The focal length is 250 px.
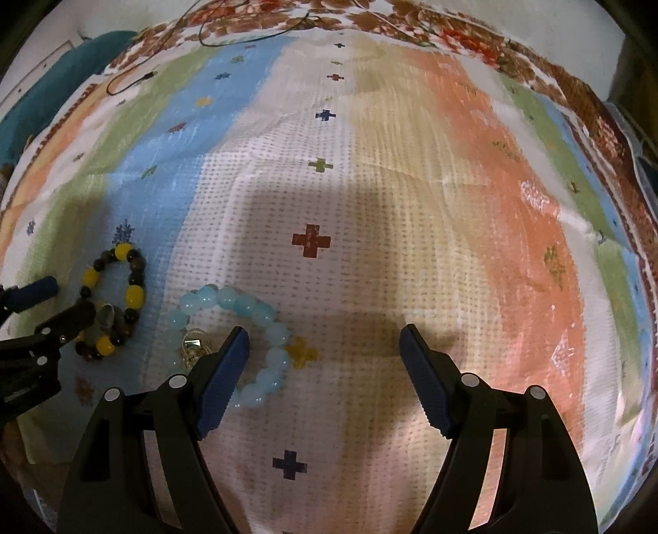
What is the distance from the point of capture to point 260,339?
116mm

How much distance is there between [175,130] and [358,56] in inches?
10.37

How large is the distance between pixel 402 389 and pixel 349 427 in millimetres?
31

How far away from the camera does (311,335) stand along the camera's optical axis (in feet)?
0.384

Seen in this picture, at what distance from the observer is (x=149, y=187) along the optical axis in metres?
0.153

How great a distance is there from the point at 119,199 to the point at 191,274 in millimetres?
115

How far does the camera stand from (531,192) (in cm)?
17.0

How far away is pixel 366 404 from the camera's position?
0.105 metres

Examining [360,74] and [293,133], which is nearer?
[293,133]

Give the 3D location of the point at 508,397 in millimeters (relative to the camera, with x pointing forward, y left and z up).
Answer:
(65, -65, -47)

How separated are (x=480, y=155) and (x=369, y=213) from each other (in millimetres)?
135

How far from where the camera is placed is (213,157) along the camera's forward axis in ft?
0.530

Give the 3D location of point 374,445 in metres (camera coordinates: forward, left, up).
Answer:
(0.096, -0.022, -0.083)

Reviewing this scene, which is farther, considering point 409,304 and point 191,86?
point 191,86

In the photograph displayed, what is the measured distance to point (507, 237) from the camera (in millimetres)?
145

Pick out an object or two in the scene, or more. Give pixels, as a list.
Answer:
- pale blue bead bracelet (263, 311)

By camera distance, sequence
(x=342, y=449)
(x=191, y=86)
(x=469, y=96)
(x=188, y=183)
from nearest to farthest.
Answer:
(x=342, y=449) → (x=188, y=183) → (x=191, y=86) → (x=469, y=96)

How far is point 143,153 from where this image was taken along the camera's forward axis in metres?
0.170
